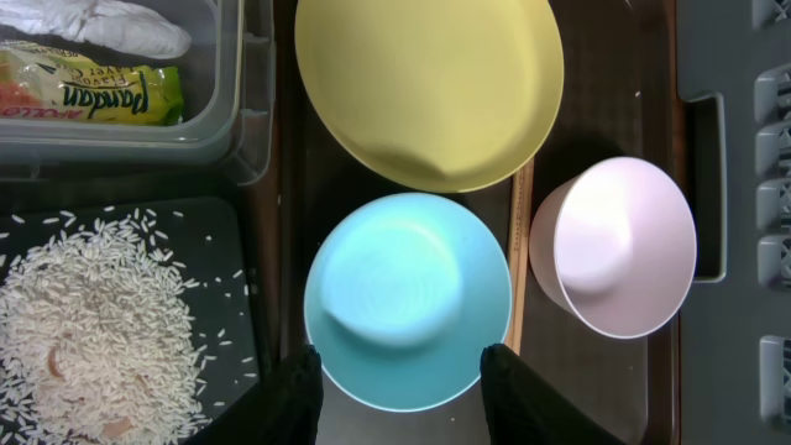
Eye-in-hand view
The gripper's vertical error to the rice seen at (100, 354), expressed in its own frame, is 8 cm down.
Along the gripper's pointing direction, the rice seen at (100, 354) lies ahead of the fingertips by 9 cm.
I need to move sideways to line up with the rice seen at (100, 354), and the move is 16 cm to the left.
